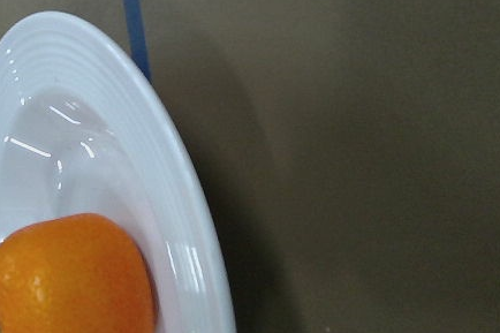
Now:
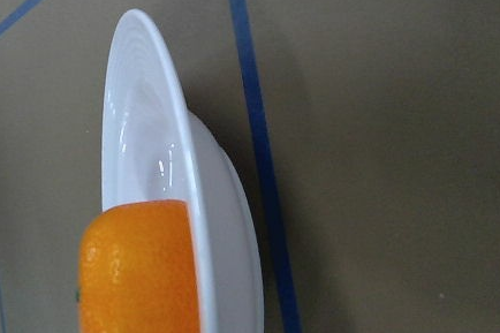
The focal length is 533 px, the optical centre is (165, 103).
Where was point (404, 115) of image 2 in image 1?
[291, 136]
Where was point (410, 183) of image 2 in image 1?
[296, 207]
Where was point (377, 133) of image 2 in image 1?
[265, 154]
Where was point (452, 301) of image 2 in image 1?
[335, 329]
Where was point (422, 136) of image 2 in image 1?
[307, 158]
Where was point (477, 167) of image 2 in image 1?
[358, 191]
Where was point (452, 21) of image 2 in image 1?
[335, 41]
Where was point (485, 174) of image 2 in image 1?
[365, 198]
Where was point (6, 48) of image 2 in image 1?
out of view
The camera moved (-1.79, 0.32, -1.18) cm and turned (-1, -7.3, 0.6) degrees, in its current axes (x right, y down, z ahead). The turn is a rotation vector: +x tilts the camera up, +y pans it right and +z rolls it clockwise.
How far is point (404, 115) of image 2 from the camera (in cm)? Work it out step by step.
In image 1: (291, 136)
Lens distortion: small
Without the rotation = (291, 136) rotated by (1, 7.3, -0.6) degrees = (365, 126)
Disparity in x = 365 - 404 = -39 px
Pixels from centre = 365 - 165 = 200 px
Depth = (focal length * move right - pixels from centre * move ahead) / disparity = (533 * (-1.79) - 200 * (-1.18)) / (-39) = (-954.07 - (-236)) / (-39) = -718.07 / (-39) = 18.4 cm
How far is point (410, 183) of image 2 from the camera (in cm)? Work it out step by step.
In image 1: (296, 207)
Lens distortion: small
Without the rotation = (296, 207) rotated by (1, 7.3, -0.6) degrees = (371, 200)
Disparity in x = 371 - 410 = -39 px
Pixels from centre = 371 - 165 = 206 px
Depth = (focal length * move right - pixels from centre * move ahead) / disparity = (533 * (-1.79) - 206 * (-1.18)) / (-39) = (-954.07 - (-243.08)) / (-39) = -710.99 / (-39) = 18.2 cm
